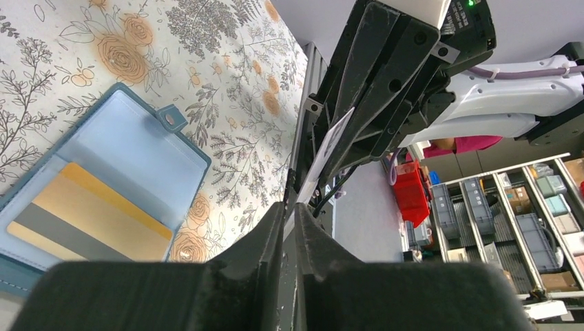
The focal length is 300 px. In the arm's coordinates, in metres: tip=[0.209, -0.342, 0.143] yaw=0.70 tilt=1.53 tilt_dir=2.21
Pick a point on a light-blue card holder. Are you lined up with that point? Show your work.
Light-blue card holder: pixel (127, 144)
Where the gripper would land if lowered vertically: (149, 254)
Error right in the image ≈ -0.044 m
Error up in the image ≈ 0.067 m
Image right, in the arm's axes = (cos(yaw), sin(yaw)) = (cos(0.70), sin(0.70)) = (0.765, 0.644)
Image up, in the arm's axes = (-sin(yaw), cos(yaw)) = (-0.644, 0.765)
Move = error right * image right + error up * image up = -0.044 * (0.765, 0.644) + 0.067 * (-0.644, 0.765) = (-0.077, 0.023) m
New position = tip + move = (0.209, -0.342) + (-0.077, 0.023) = (0.132, -0.319) m
Length of the move = sqrt((-0.077)^2 + 0.023^2) = 0.080 m
Lined up (within 0.02 m)? 0.080 >= 0.02, so no
